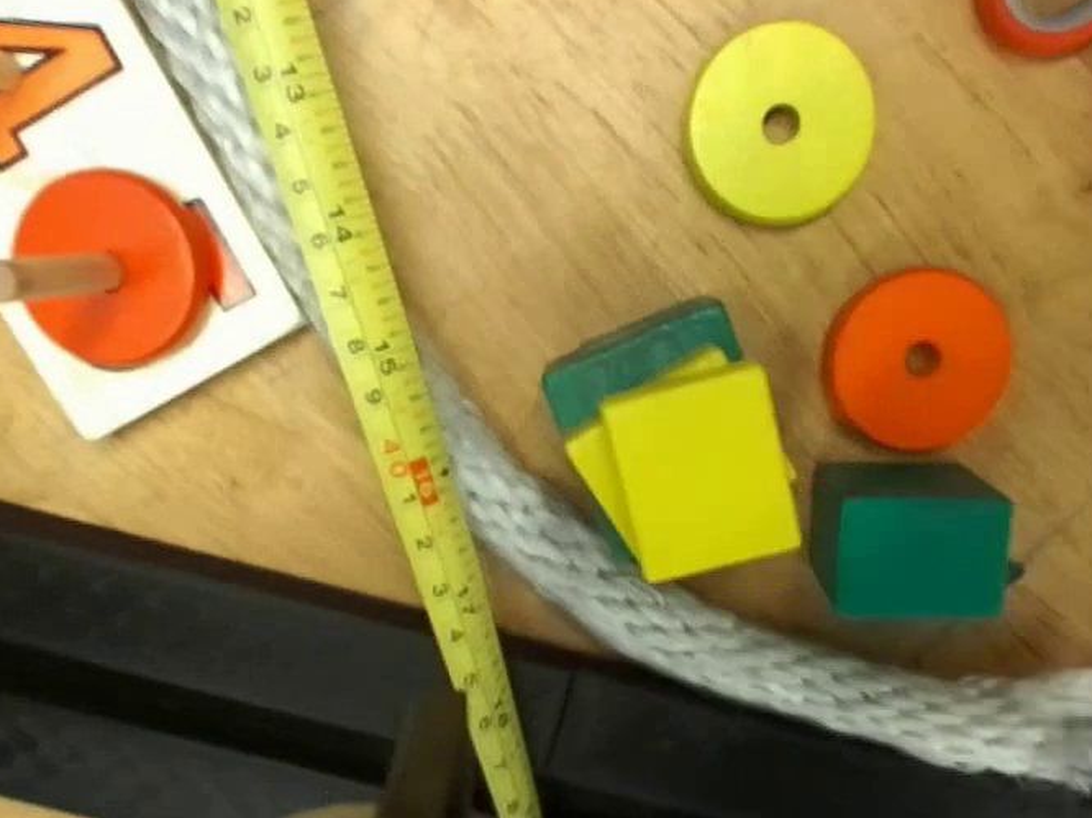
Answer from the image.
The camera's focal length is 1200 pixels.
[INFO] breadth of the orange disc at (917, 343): 1.4 inches.
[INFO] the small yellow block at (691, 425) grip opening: 1.1 inches.
